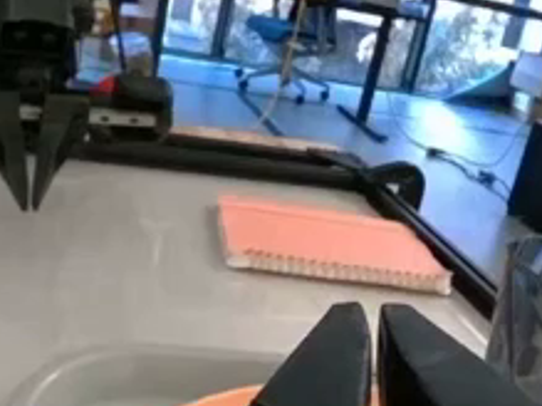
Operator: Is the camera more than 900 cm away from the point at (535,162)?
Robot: No.
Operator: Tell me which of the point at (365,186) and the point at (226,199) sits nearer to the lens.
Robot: The point at (226,199) is nearer the lens.
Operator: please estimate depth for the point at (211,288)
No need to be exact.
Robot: It's about 58 cm away.
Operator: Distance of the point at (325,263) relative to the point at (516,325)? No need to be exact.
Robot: Around 24 cm, point to point.
